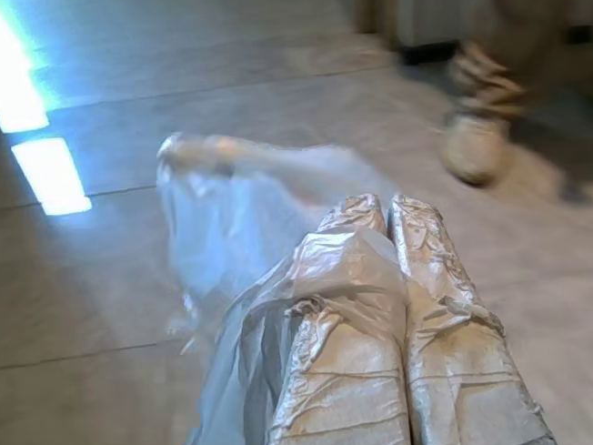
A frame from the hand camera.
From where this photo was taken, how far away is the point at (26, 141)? 55.9 in
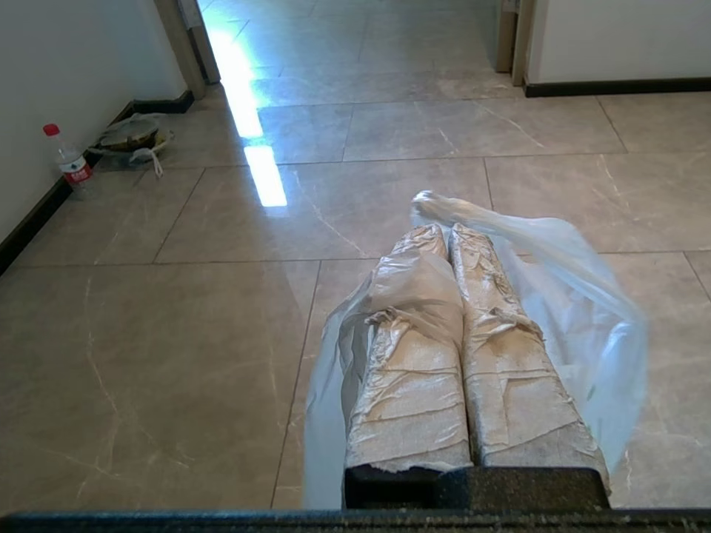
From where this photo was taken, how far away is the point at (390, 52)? 78.5 in
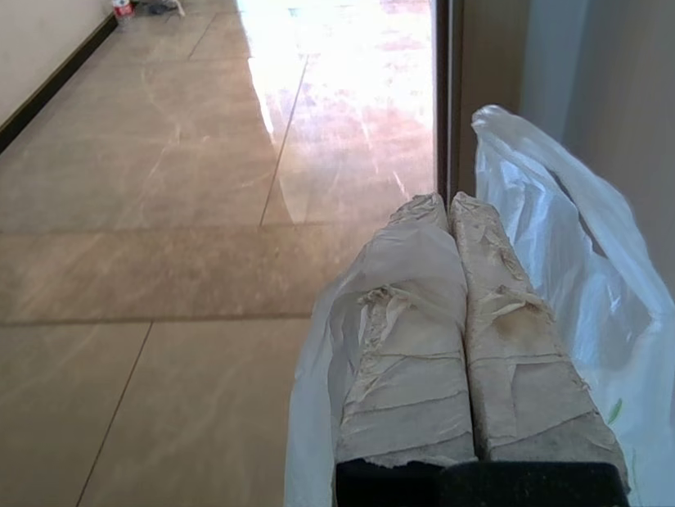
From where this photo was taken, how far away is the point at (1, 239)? 49.5 in
